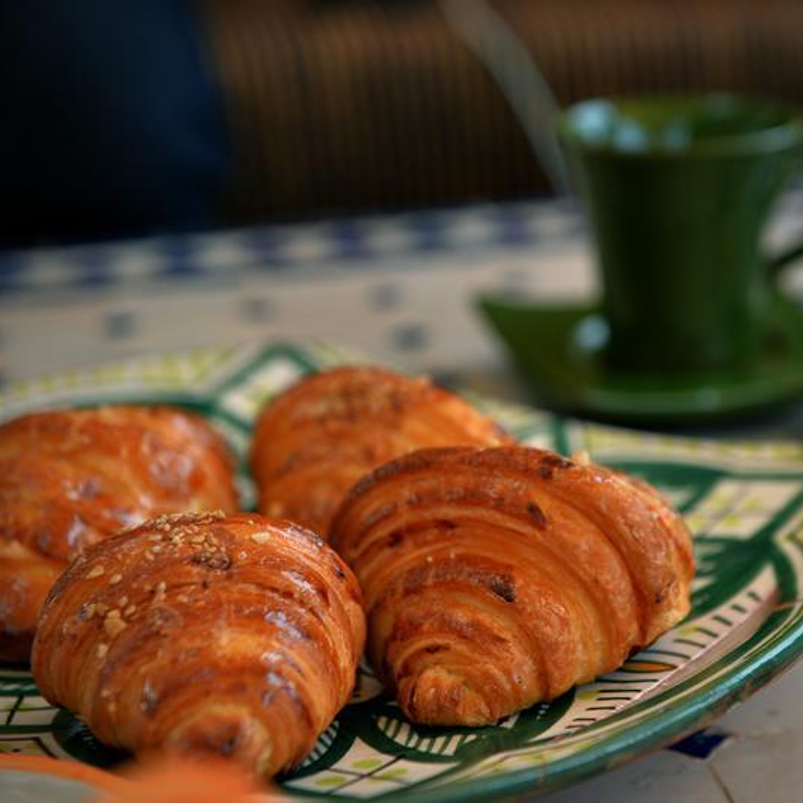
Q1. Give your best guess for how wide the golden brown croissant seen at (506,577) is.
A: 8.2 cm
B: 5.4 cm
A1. A

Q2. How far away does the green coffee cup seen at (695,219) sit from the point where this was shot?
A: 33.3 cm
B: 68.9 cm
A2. B

